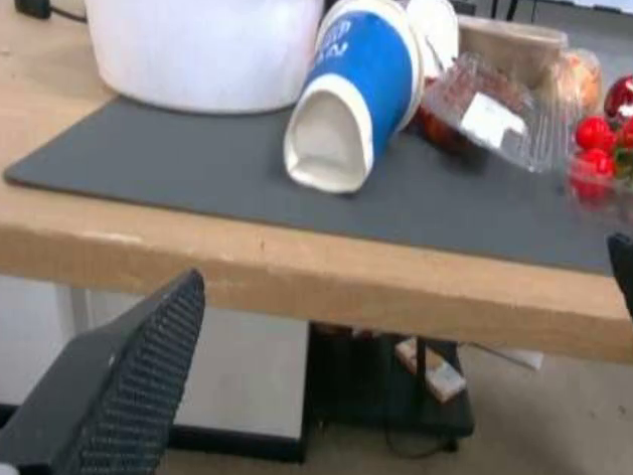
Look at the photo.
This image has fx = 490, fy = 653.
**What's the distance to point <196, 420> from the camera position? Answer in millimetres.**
Point <196, 420> sits about 1078 mm away.

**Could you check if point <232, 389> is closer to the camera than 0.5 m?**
nope

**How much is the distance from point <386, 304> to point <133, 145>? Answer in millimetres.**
It comes to 186 mm.

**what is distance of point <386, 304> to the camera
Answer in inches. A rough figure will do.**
The depth is 9 in.

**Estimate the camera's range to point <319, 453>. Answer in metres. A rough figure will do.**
That's 1.12 m.

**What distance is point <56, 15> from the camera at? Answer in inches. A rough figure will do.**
Estimated at 24 in.

